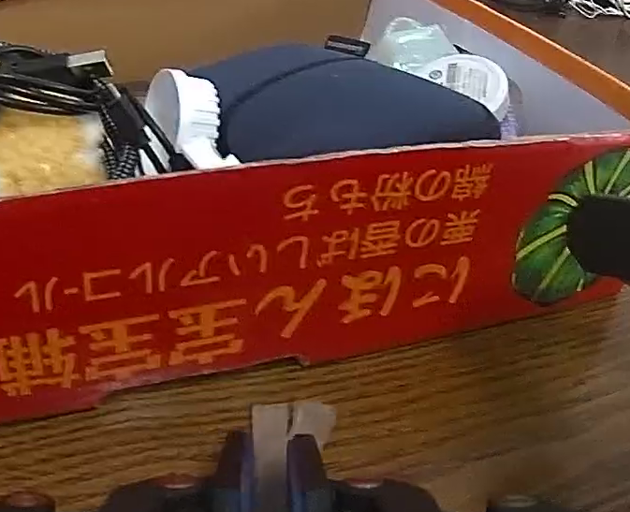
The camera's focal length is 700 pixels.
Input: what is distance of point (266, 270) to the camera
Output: 6.8 inches
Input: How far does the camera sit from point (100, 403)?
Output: 7.2 inches
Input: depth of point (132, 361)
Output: 6.8 inches
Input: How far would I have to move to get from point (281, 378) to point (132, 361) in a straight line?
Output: 1.8 inches
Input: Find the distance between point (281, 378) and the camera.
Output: 7.8 inches
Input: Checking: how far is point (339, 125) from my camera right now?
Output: 8.3 inches
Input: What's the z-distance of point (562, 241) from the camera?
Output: 8.4 inches
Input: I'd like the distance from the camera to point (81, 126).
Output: 8.3 inches
